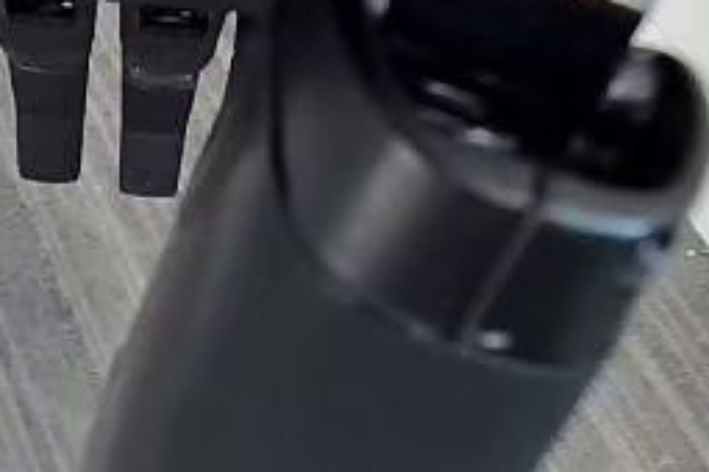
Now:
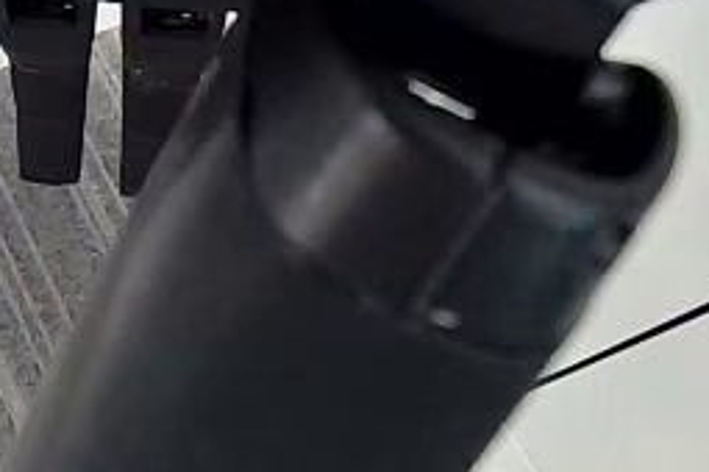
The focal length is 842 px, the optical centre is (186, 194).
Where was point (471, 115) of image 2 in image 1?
on the gripper
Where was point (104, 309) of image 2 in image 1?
on the gripper
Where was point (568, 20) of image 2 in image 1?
on the gripper
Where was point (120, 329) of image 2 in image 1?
on the gripper
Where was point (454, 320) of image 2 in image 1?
on the gripper
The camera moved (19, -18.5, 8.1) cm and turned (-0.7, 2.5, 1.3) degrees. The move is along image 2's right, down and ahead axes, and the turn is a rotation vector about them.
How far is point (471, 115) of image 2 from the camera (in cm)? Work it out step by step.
Same point in image 1: it moves with the camera, so can't triangulate
Depth: about 5.1 cm
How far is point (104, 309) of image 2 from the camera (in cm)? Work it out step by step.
Same point in image 1: it moves with the camera, so can't triangulate
Depth: about 6.2 cm
